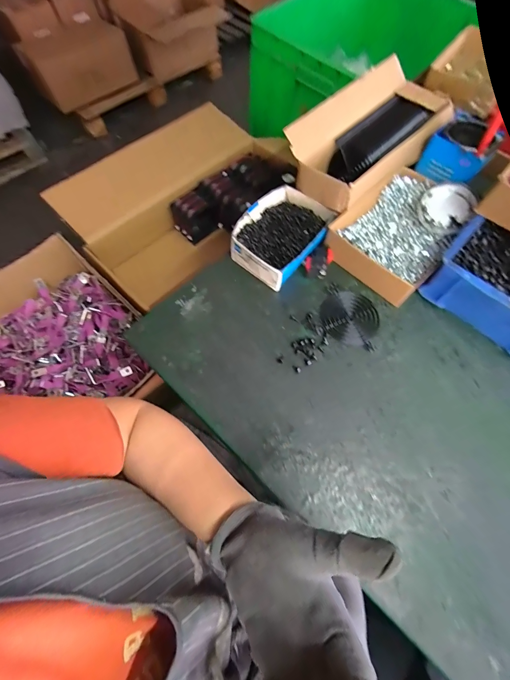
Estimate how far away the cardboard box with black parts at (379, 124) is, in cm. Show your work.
Edge pixels: (299, 190), (437, 93)
Physical span: about 29.4 cm
Apparent span = sqrt((437 - 299)^2 + (190 - 93)^2) = 169 px
Focal length: about 300 px
Distance from the camera = focal length * physical span / apparent span = 300 * 29.4 / 169 = 52.2 cm
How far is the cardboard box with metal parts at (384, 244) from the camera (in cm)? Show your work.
Edge pixels: (343, 269), (431, 181)
Physical span: about 21.0 cm
Apparent span = sqrt((431 - 343)^2 + (269 - 181)^2) = 124 px
Distance from the camera = focal length * physical span / apparent span = 300 * 21.0 / 124 = 50.8 cm
